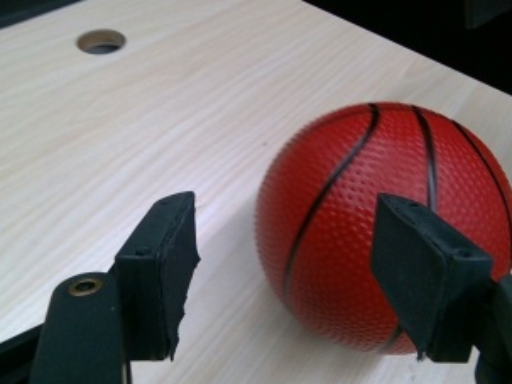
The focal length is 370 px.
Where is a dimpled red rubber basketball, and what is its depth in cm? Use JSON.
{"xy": [381, 148], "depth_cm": 15.7}
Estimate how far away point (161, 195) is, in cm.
26.9
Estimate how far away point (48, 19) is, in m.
0.399
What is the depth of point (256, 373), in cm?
20.2
